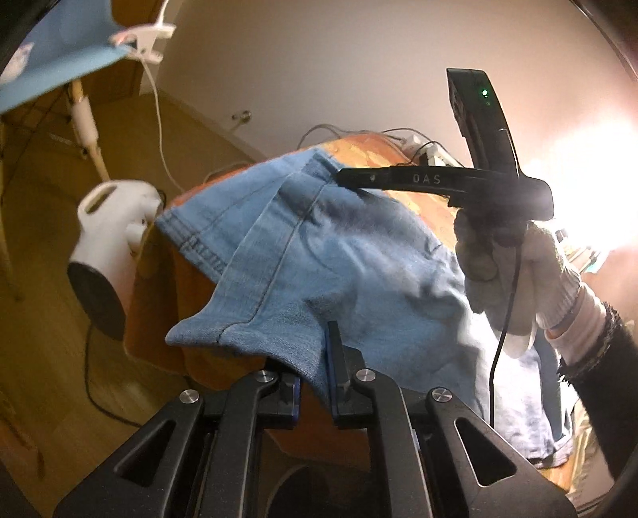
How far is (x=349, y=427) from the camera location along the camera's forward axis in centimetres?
6.8

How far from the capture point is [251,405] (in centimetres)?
6.5

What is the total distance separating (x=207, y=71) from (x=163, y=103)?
315 millimetres

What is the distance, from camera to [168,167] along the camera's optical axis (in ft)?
1.961

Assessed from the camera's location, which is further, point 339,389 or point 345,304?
point 345,304

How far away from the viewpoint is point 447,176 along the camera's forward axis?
6.20 inches

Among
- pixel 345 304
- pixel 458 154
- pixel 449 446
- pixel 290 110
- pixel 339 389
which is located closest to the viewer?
pixel 449 446

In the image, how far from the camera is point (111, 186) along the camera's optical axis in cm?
24.9

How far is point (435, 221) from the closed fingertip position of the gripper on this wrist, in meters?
0.299

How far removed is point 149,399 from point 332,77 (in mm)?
854

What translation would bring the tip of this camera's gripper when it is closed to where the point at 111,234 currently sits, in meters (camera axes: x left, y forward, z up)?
(0.239, 0.085, 0.069)

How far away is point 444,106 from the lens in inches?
18.36

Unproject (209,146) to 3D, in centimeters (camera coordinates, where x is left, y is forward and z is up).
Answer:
(36.9, 73.2, 40.5)

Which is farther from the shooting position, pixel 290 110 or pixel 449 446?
pixel 290 110

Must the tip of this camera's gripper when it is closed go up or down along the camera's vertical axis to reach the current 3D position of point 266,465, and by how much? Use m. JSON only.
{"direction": "down", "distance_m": 0.324}

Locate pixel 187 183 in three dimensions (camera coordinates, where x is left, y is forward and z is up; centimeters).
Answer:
(35.6, 59.6, 22.0)

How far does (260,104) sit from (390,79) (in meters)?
0.413

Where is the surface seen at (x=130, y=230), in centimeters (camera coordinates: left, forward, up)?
(22.5, 23.8, 4.0)

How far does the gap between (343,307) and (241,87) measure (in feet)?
2.735

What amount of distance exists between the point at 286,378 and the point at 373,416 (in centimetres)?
3.6

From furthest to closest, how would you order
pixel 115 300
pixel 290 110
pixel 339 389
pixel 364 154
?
pixel 290 110 → pixel 364 154 → pixel 115 300 → pixel 339 389

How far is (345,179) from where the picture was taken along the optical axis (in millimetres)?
220

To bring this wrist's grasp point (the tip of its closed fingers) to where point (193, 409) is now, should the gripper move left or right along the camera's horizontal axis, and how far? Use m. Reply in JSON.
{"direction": "left", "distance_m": 0.039}

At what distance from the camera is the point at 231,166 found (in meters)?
0.724

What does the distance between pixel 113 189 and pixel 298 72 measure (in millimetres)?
598

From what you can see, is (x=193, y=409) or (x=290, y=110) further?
(x=290, y=110)

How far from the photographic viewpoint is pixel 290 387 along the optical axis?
0.264 ft
